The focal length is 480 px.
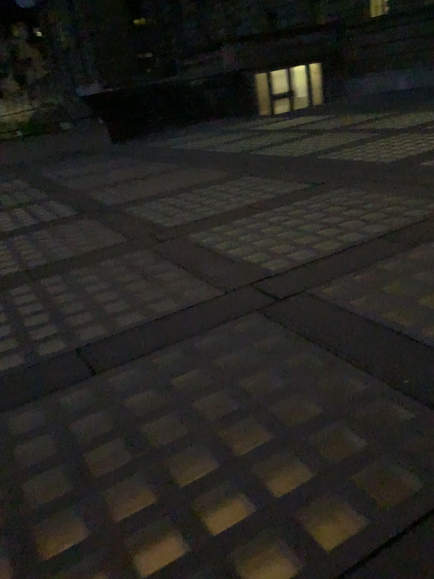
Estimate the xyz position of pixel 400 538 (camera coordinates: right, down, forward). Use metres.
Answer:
(0.58, 0.81, 1.53)

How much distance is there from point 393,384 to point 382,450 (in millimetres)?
437

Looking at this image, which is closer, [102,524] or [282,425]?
[102,524]

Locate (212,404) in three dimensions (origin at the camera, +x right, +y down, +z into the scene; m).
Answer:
(-0.02, 0.59, 2.32)

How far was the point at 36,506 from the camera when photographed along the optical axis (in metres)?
1.89

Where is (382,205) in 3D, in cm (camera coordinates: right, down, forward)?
(168, -78, 486)

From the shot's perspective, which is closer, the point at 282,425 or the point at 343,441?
the point at 343,441

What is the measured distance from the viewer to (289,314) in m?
3.08

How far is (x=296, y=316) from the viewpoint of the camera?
3041 millimetres

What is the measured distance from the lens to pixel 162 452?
208cm

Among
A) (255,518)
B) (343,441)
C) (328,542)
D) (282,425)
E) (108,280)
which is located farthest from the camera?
(108,280)

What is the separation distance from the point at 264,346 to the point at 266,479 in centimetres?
102

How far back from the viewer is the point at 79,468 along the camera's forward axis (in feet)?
6.75

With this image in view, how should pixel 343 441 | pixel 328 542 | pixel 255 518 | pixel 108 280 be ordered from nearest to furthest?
1. pixel 328 542
2. pixel 255 518
3. pixel 343 441
4. pixel 108 280

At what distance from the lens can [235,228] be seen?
492 cm

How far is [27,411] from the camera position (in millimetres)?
2486

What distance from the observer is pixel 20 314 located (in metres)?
3.65

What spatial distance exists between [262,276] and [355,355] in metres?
1.30

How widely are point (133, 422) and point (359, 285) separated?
183 cm

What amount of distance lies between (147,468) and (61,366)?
1.10 meters

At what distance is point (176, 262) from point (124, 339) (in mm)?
1325

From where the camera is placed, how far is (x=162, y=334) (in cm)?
307
